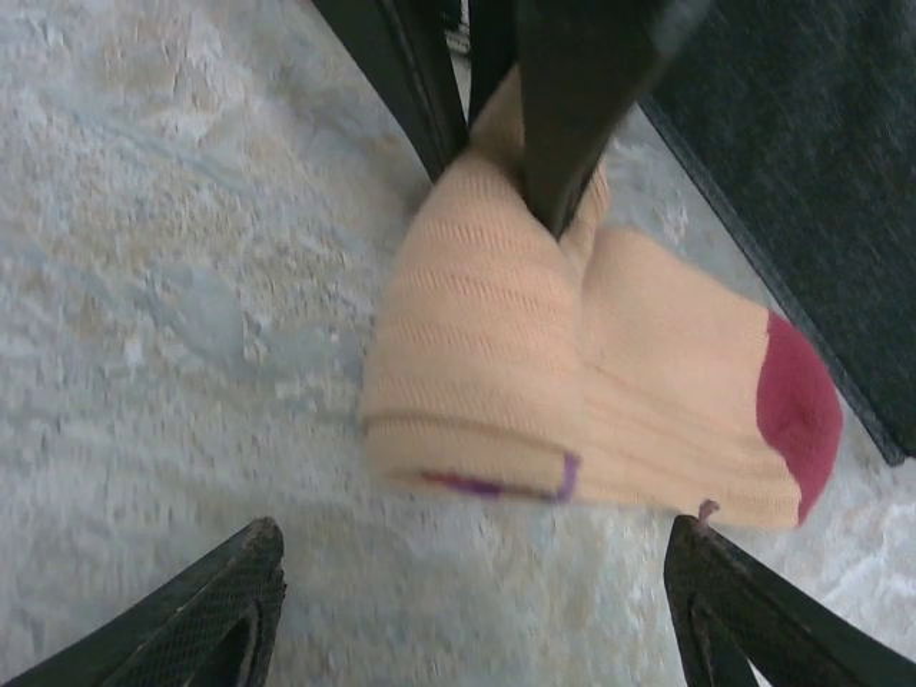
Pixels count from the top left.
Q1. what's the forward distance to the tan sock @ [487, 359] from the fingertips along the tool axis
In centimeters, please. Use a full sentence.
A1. The forward offset of the tan sock @ [487, 359] from the gripper's fingertips along the tool axis is 2 cm.

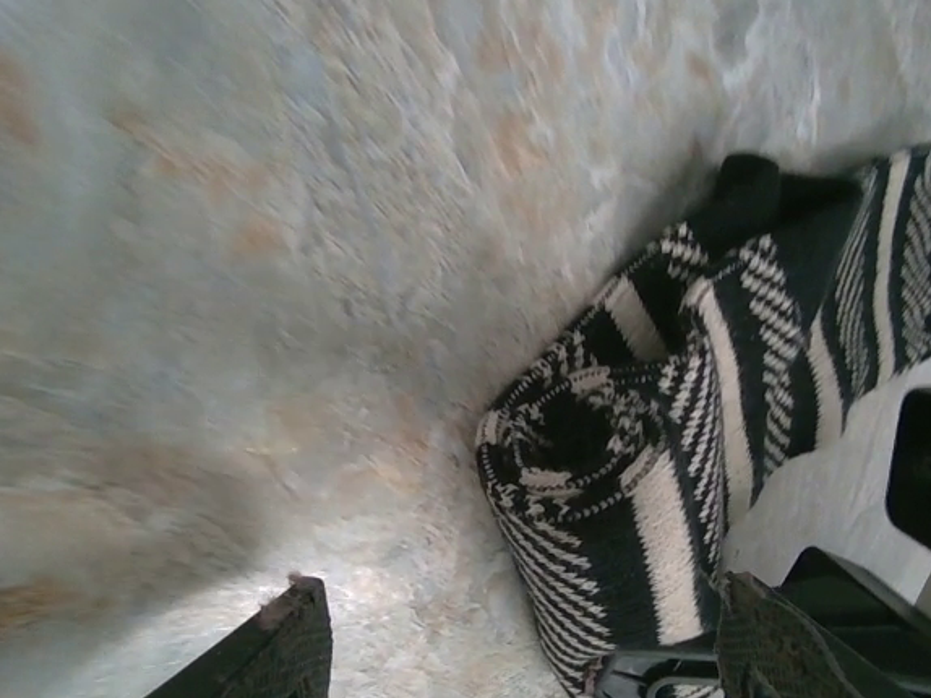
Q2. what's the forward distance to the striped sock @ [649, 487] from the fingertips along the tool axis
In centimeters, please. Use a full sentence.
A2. The forward offset of the striped sock @ [649, 487] from the gripper's fingertips along the tool axis is 3 cm.

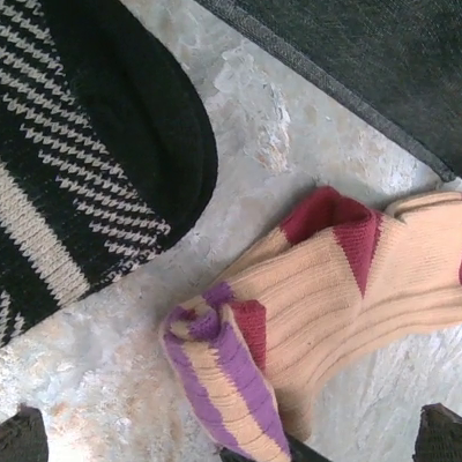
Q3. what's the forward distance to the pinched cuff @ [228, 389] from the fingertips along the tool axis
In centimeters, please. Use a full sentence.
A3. The forward offset of the pinched cuff @ [228, 389] from the gripper's fingertips along the tool axis is 4 cm.

